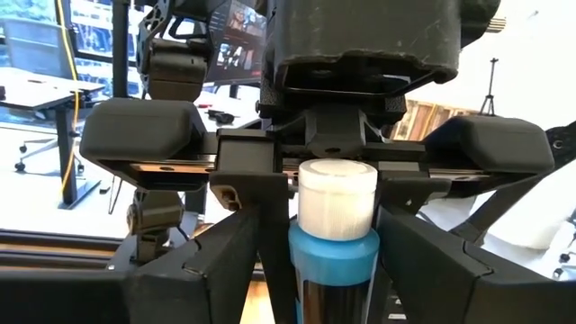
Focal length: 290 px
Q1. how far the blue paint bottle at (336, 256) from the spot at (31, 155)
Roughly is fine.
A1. About 3230 mm

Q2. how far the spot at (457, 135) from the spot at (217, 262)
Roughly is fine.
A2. About 99 mm

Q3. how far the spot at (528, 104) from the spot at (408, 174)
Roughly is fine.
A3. About 3713 mm

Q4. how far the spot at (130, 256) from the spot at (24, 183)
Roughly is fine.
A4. About 2305 mm

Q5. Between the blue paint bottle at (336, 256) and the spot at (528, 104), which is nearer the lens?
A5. The blue paint bottle at (336, 256)

